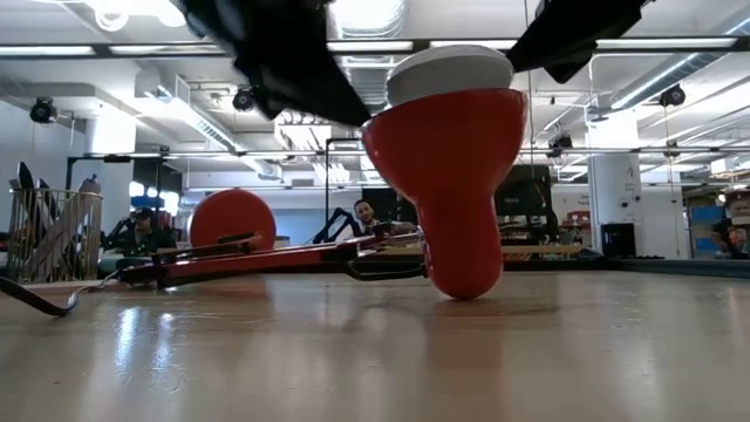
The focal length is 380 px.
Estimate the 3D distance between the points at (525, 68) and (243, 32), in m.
0.207
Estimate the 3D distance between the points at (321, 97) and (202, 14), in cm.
9.3
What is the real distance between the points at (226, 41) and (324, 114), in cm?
7.8
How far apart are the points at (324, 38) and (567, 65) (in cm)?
25.3
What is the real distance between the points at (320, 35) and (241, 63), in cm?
6.5
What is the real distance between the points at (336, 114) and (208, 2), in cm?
10.6
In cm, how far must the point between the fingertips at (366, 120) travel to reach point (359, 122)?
0.9
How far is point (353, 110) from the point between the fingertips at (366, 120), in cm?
1.6
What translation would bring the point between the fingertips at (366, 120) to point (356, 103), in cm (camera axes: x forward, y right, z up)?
-1.3, -0.6, 0.8
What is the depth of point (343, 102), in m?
0.264
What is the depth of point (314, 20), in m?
0.243
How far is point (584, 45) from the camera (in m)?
0.280
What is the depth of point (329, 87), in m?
0.259
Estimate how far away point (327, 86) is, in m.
0.258
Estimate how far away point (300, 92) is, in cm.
25.5
